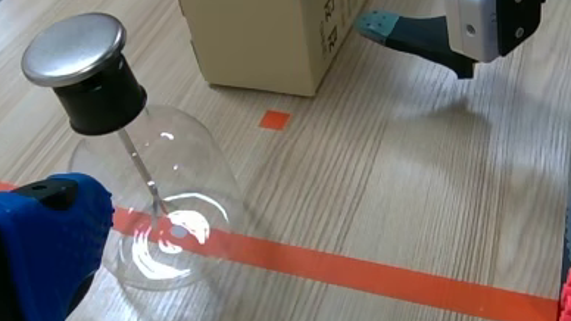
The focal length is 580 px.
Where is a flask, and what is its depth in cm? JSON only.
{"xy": [161, 164], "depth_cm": 30.2}
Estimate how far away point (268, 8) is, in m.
0.397
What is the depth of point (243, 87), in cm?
46.2
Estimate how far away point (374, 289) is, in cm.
32.9
